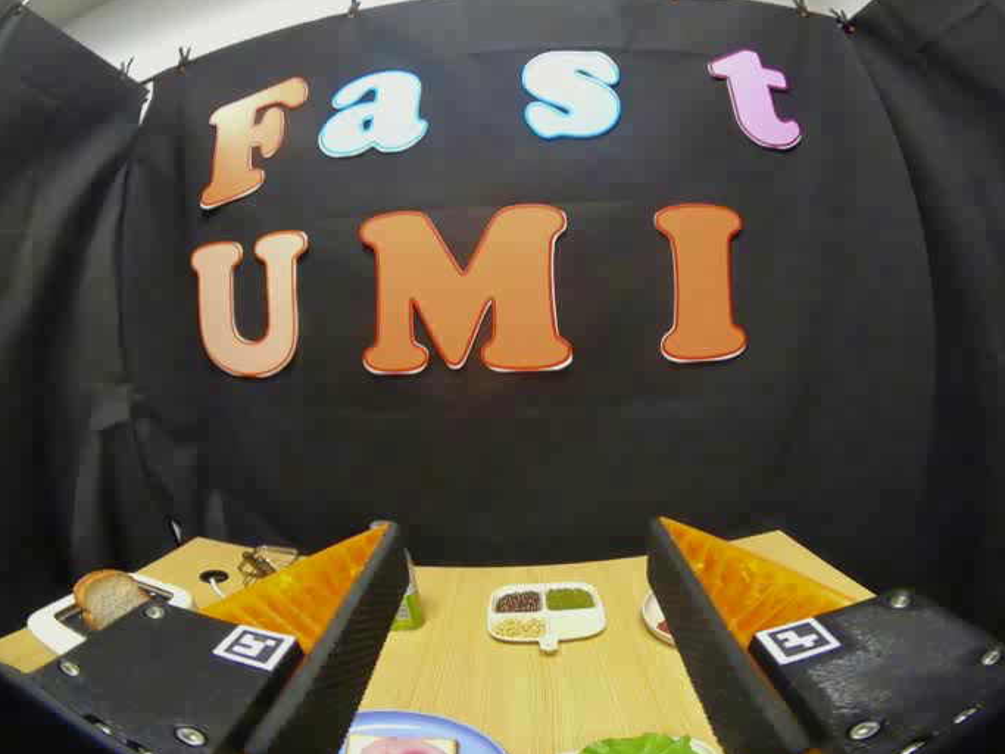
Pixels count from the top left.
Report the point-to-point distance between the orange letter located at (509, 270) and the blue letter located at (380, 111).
47.2 cm.
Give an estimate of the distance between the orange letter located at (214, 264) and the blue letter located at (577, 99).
84.6 cm.
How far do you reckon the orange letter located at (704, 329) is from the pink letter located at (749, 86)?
60.7 cm.
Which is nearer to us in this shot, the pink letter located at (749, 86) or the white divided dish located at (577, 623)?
The white divided dish.
